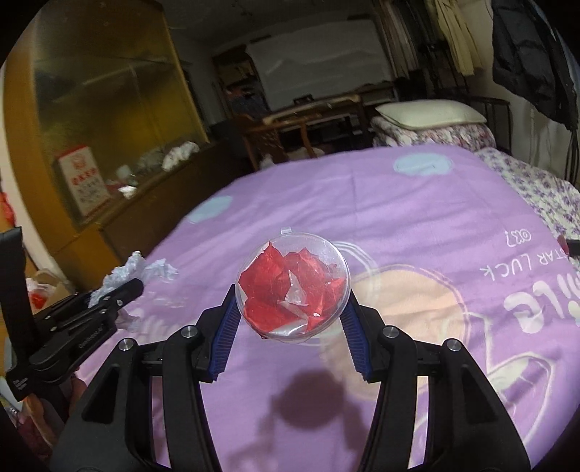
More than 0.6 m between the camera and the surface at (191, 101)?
yes
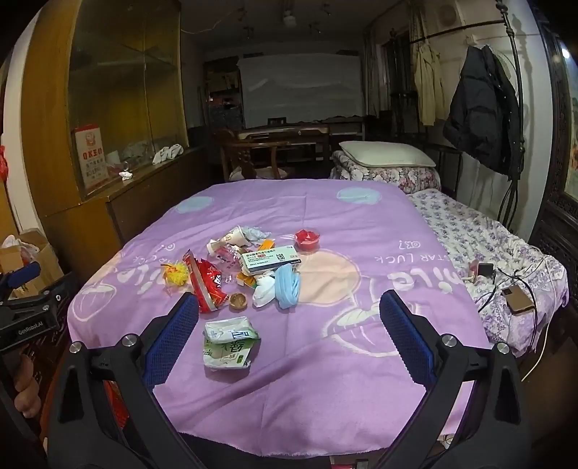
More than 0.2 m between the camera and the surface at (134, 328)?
yes
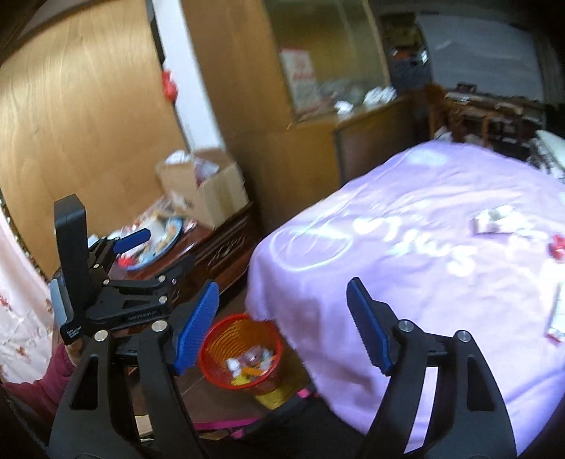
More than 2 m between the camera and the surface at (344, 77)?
no
